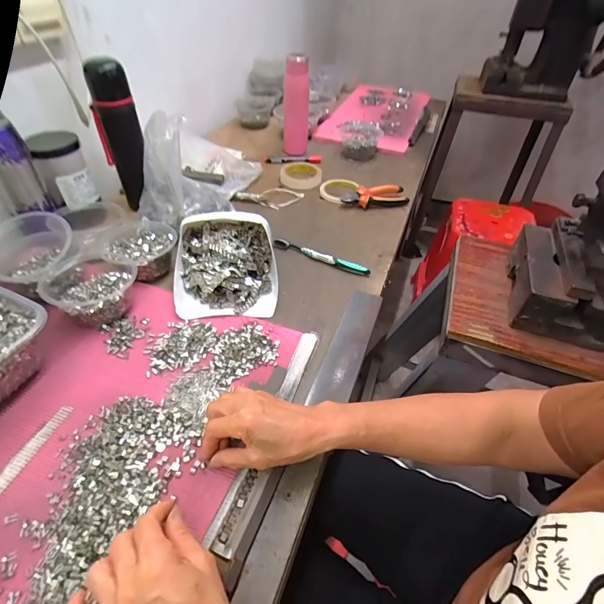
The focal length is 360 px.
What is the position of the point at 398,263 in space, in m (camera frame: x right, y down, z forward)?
(0.462, -0.182, 1.711)

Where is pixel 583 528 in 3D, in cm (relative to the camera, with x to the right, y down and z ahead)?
(20.3, 16.4, 25.9)

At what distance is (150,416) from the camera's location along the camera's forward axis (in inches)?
16.12

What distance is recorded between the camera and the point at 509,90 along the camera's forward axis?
4.454 ft

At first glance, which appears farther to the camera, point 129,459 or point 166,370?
point 166,370

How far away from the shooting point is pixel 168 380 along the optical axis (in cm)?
44.8

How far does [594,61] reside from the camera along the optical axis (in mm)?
1303

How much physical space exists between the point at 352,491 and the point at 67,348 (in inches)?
17.97

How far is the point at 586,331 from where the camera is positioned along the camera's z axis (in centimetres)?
54.9

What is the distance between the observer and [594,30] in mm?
1253

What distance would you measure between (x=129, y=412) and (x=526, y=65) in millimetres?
1765

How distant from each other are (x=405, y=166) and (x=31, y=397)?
0.92 meters

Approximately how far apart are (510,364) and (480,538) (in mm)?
258

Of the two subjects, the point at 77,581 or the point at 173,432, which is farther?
the point at 173,432

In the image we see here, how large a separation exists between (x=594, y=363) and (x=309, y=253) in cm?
47.5

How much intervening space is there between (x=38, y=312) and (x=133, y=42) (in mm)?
1161

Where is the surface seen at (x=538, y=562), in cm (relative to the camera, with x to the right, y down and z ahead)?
(18.1, 20.0, 27.5)

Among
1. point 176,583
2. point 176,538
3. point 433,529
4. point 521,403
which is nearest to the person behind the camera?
point 176,583

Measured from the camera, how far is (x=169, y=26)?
1.12 meters

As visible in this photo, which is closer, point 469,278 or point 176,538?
point 176,538

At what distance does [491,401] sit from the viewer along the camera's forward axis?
38.2 centimetres

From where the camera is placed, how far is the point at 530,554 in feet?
0.94

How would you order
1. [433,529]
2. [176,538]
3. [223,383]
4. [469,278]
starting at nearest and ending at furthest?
[176,538], [223,383], [433,529], [469,278]
